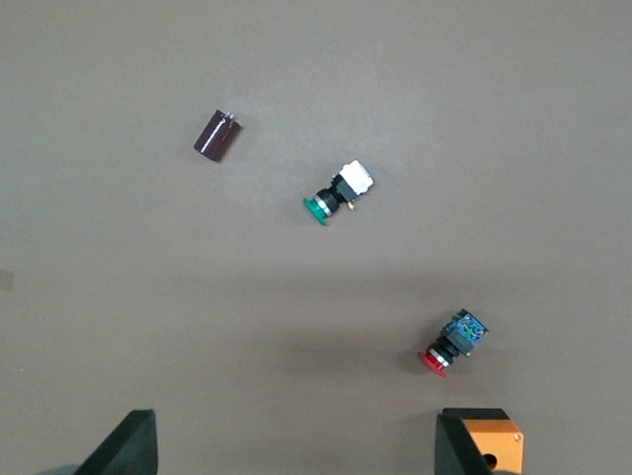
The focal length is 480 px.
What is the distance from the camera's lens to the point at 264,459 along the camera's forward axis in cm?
59.2

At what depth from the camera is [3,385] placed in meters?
0.599

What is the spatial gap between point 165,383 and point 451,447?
530 mm

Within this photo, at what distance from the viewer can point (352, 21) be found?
53.9 centimetres

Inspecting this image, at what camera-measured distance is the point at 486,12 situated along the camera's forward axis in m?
0.531

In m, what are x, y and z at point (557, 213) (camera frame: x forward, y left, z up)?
(0.547, -0.283, 0.028)

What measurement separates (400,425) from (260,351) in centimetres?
19.6

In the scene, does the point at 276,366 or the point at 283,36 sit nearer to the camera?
the point at 283,36

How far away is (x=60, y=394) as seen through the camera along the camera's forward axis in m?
0.597

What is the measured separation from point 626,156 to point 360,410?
0.434 m

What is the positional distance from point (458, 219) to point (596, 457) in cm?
34.9

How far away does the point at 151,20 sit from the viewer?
55.0 cm

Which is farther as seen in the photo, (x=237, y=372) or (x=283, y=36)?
(x=237, y=372)

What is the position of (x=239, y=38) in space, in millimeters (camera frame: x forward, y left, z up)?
(547, 87, 225)

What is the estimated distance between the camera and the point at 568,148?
1.771ft

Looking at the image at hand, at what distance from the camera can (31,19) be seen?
0.557 m

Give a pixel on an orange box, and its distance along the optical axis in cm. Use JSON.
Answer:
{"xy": [489, 438], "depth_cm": 51.7}
